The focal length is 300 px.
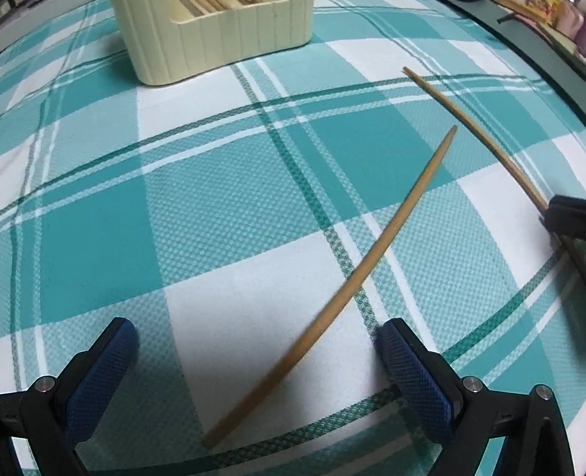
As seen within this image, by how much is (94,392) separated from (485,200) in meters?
0.210

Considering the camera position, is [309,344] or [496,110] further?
[496,110]

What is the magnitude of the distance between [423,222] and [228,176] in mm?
103

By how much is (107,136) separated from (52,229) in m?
0.073

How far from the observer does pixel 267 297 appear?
0.395 ft

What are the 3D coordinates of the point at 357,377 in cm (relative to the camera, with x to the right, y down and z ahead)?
(2.7, 5.5, 10.7)

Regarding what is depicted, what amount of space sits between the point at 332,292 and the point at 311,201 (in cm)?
4.6

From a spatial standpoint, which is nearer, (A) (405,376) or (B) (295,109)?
(A) (405,376)

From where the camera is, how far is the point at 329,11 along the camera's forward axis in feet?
0.885

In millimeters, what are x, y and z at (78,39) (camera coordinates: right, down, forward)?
(-281, -276, 255)

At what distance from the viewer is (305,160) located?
155mm

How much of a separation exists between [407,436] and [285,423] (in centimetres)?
5.2

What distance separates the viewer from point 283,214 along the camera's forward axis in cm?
13.9

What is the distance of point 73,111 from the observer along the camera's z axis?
0.576 ft

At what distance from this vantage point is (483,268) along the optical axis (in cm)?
13.2

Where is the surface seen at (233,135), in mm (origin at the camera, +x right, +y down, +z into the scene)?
(-33, -60, 162)

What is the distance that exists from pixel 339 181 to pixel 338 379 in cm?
9.4

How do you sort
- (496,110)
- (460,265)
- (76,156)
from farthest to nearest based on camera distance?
1. (496,110)
2. (76,156)
3. (460,265)

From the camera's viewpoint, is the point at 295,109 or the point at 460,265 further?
the point at 295,109

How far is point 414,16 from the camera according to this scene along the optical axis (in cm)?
29.3

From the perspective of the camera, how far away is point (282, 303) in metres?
0.120

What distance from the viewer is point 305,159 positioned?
15.6 cm

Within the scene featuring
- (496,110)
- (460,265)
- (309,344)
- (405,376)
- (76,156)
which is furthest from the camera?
(496,110)
